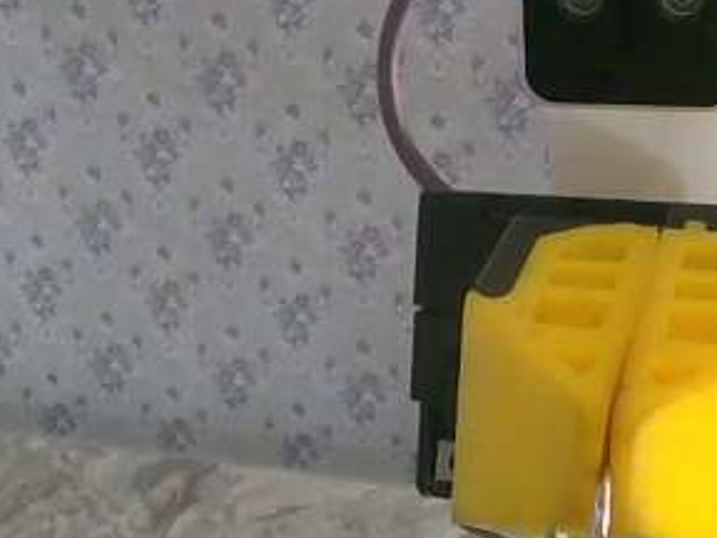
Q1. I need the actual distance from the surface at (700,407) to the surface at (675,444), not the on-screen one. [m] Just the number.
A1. 0.006

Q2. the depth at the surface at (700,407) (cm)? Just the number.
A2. 11.2

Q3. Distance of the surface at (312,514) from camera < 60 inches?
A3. yes

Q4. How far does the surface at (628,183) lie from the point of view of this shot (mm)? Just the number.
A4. 193

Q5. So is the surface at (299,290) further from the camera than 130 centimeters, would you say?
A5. no

